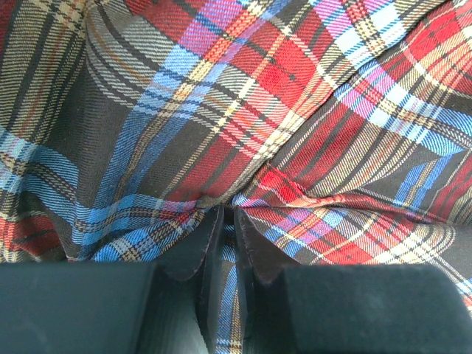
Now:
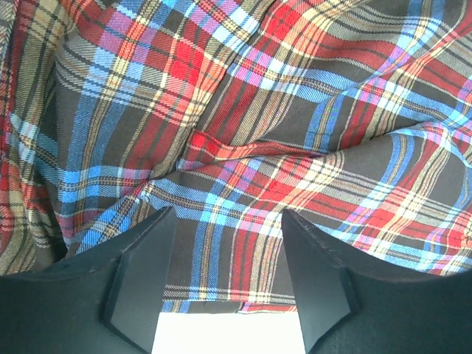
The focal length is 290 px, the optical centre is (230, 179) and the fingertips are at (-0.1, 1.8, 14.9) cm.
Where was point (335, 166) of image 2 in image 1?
[434, 247]
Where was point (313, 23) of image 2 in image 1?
[468, 43]
